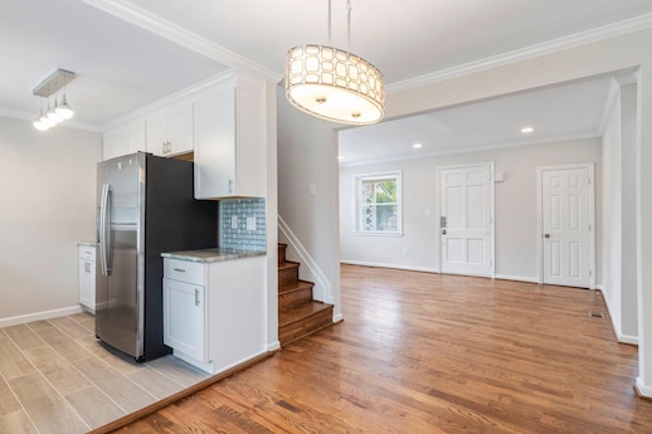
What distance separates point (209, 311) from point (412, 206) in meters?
5.73

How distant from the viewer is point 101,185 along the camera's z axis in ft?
9.94

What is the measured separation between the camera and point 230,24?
224cm

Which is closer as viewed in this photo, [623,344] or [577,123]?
[623,344]

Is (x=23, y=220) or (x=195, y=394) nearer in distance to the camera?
(x=195, y=394)

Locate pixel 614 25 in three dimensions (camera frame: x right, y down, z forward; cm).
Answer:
(190, -126, 243)

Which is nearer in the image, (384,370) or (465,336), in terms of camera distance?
(384,370)

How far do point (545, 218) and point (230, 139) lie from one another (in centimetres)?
557

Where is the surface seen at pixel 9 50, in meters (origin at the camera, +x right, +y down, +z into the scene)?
(-2.25, -1.18, 2.33)

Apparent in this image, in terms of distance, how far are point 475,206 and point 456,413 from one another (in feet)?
17.0

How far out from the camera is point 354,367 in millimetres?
2752

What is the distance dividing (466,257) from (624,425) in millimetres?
4878

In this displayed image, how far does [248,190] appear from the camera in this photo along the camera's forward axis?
9.35 feet

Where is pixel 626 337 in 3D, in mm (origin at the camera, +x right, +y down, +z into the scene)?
(2805, 1142, 3364)

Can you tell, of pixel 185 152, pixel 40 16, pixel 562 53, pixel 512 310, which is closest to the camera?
pixel 40 16

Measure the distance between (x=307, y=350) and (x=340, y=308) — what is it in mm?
1130

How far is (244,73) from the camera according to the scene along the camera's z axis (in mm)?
2791

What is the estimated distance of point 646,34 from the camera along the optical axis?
238 cm

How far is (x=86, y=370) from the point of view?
2547 millimetres

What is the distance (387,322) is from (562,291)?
3.35 metres

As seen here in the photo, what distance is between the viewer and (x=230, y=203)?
324 cm

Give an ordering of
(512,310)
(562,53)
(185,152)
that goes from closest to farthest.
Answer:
(562,53) → (185,152) → (512,310)

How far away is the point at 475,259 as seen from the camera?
672 cm
